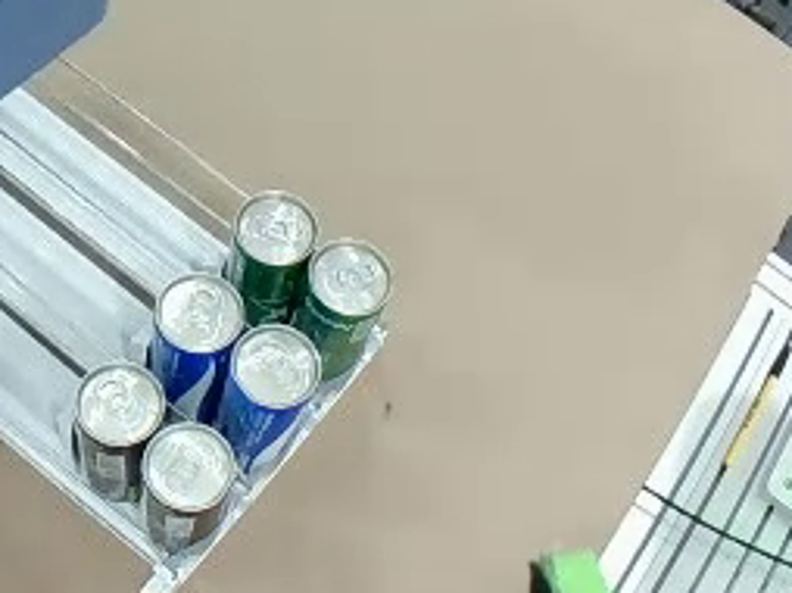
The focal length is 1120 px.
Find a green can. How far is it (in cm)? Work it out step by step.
Position in the image: (347, 285)
Opposite edges: (303, 300), (379, 319)
Apparent span = sqrt((379 - 303)^2 + (319 - 300)^2) = 78 px
True span ≈ 4.7 cm
Distance = focal length * true span / apparent span = 1120 * 4.7 / 78 = 67.5 cm
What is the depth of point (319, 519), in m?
0.74
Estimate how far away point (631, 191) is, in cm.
90.1
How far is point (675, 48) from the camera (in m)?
0.99
